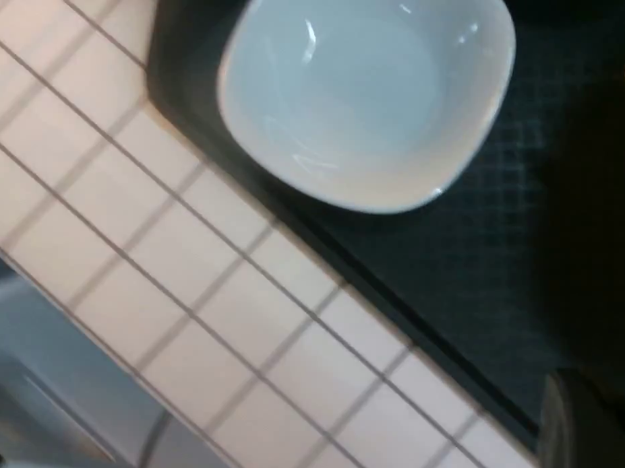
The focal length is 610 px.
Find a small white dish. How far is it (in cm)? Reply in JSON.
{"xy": [363, 81], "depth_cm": 31.7}
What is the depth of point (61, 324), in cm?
33.3
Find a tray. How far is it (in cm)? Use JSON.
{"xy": [506, 271], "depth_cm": 31.2}
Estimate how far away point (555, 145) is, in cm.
31.3
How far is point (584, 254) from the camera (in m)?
0.31
